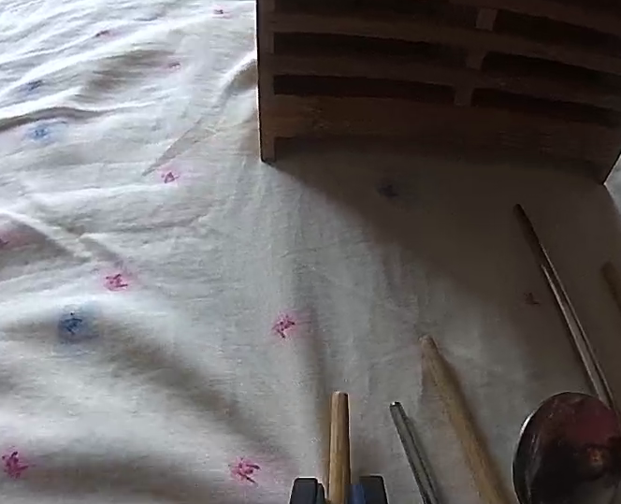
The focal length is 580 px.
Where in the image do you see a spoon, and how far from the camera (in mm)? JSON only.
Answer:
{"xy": [569, 464], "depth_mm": 119}

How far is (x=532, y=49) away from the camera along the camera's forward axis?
0.571 feet

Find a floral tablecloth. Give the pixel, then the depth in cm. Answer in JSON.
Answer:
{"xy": [80, 157], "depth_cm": 20.0}

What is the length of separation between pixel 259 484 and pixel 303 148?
12.3 centimetres

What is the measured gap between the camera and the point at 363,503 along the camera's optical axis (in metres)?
0.10

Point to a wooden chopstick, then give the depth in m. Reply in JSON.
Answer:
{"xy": [338, 429], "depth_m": 0.134}

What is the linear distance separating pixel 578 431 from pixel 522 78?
0.394 ft

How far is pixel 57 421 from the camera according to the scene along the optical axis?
13.3 cm

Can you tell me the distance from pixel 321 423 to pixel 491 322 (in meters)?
0.06

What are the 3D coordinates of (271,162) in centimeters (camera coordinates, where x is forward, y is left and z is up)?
(20.3, 1.4, 3.2)

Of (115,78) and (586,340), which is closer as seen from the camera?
(586,340)

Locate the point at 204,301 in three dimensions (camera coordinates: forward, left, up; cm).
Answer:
(16.0, 3.0, -1.3)

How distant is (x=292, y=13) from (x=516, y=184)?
0.10 metres

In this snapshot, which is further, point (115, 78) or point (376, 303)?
point (115, 78)

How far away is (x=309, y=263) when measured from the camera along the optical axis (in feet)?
0.57

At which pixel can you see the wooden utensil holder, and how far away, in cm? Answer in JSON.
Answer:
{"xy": [452, 16], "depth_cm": 16.6}

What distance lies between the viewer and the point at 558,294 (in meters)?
0.17

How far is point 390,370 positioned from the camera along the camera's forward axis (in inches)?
5.90

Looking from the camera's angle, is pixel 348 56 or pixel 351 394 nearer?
pixel 351 394

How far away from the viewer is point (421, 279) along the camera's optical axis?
171 millimetres

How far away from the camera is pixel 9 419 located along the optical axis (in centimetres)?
13.2
